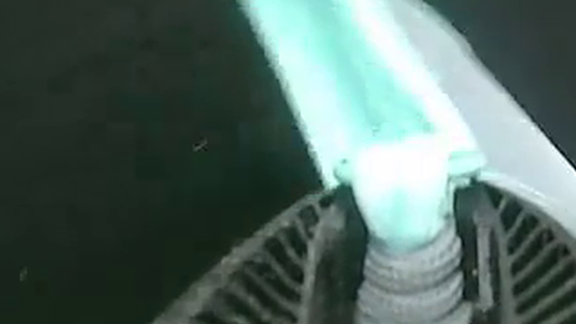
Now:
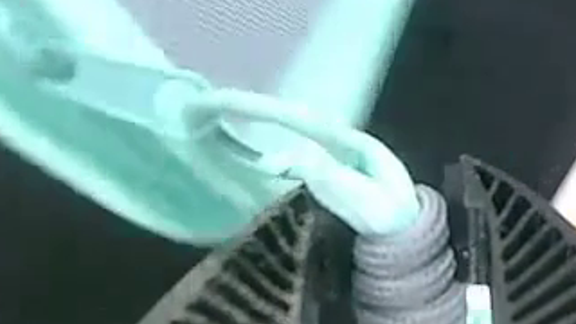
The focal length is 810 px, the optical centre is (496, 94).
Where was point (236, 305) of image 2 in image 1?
on the gripper
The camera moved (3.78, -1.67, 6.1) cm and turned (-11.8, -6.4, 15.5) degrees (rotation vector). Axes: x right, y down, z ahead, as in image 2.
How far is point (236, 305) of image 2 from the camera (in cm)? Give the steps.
Match in image 1: it moves with the camera, so can't triangulate
Depth ≈ 10.6 cm
